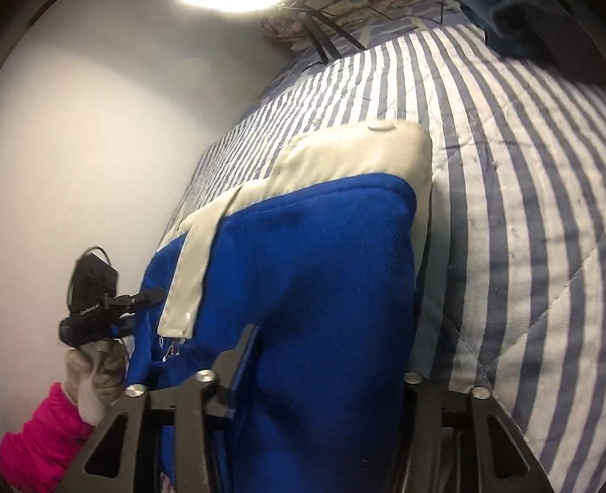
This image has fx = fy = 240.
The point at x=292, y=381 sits 3 inches from the camera.
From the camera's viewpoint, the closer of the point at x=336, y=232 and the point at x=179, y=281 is the point at x=336, y=232.
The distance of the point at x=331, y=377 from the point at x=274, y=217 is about 3 inches.
